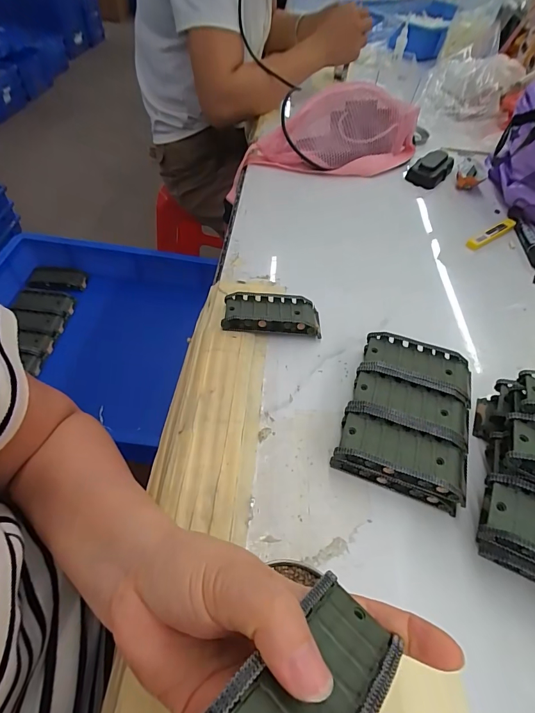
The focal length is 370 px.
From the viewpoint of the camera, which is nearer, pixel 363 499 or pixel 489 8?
pixel 363 499

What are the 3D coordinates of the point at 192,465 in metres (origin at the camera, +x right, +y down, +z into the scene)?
(-0.055, 0.081, 0.275)

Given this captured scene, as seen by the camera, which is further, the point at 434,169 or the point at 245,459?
the point at 434,169

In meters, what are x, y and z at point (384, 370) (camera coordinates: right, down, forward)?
(0.100, 0.012, 0.314)

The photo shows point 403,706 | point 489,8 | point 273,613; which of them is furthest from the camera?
point 489,8

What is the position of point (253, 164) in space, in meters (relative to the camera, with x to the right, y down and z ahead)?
(-0.022, -0.306, 0.589)

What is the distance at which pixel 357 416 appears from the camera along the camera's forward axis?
11.42 inches

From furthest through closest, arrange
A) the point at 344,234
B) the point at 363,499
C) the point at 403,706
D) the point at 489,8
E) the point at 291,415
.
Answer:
the point at 489,8 → the point at 344,234 → the point at 291,415 → the point at 363,499 → the point at 403,706

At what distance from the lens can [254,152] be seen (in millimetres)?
587

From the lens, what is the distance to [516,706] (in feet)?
0.702

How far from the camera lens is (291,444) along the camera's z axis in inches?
11.89

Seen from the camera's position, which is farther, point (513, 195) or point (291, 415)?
point (513, 195)

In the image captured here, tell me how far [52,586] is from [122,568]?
5.88 inches

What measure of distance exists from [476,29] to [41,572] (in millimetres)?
1412

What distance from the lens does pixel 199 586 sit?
15.6 centimetres

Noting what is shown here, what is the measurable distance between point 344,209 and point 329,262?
115 mm

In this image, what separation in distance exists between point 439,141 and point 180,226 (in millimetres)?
967

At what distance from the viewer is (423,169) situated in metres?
0.591

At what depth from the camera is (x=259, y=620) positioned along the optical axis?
135mm

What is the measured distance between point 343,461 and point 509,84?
0.913 m

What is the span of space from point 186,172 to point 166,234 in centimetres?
61.9

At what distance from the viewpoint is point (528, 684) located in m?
0.221

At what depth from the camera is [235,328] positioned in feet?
1.184
